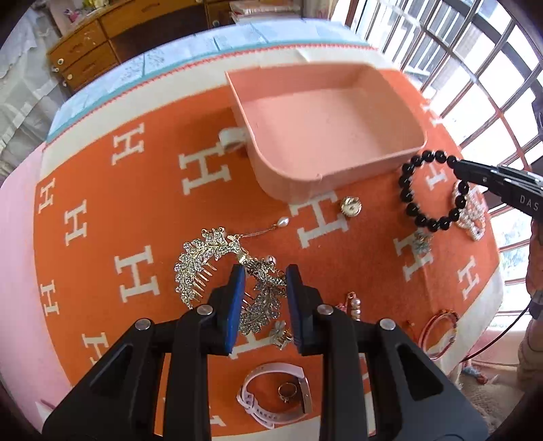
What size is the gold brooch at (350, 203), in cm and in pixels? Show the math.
Real span ≈ 1.8 cm
Opposite edges: (349, 196), (352, 217)
Span in the image = sqrt((352 - 349)^2 + (217 - 196)^2) = 21 px
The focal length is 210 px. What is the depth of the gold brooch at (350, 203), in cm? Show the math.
Depth = focal length * real span / span in the image = 210 * 1.8 / 21 = 18.0 cm
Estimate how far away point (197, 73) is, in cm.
22.6
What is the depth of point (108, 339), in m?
0.134
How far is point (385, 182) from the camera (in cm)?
18.5
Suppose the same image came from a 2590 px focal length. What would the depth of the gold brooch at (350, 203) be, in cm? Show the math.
Depth = focal length * real span / span in the image = 2590 * 1.8 / 21 = 222.0 cm
